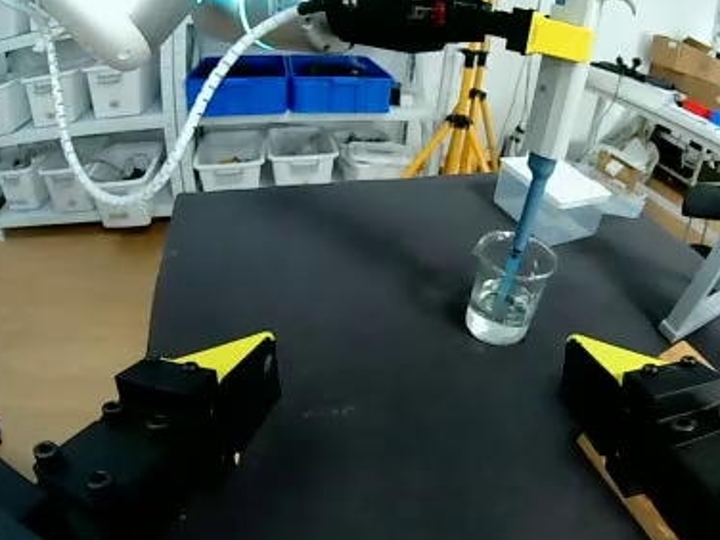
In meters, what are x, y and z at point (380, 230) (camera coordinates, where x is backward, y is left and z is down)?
(-0.471, -0.023, -0.046)

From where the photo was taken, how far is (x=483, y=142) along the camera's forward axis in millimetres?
2407

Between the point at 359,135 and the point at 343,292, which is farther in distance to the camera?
the point at 359,135

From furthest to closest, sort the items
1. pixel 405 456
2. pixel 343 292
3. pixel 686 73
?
1. pixel 686 73
2. pixel 343 292
3. pixel 405 456

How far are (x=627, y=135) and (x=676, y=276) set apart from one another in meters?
3.00

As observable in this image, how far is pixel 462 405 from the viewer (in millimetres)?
288

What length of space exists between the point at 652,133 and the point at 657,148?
0.453 ft

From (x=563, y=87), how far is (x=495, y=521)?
279 mm

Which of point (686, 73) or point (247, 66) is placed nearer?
point (247, 66)

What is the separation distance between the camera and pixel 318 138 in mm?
1992

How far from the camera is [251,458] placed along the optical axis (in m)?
0.24

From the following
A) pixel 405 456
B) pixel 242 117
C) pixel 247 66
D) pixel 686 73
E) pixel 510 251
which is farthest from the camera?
pixel 686 73

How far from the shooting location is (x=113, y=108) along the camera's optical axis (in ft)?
4.55

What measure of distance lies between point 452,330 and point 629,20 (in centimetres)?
322.7

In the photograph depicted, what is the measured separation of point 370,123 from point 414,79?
34.4 cm

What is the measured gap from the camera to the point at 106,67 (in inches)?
49.56

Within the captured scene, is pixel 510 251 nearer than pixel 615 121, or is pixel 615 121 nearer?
pixel 510 251

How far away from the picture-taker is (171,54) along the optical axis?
129.5 cm

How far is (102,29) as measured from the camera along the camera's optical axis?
191mm

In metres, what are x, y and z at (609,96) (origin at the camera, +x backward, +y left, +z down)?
(-1.801, -1.397, -0.944)

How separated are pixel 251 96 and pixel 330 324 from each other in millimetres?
1353

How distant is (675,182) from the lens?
253.5 cm

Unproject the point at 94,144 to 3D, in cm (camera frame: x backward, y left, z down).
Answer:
(-163.8, 135.7, -53.9)
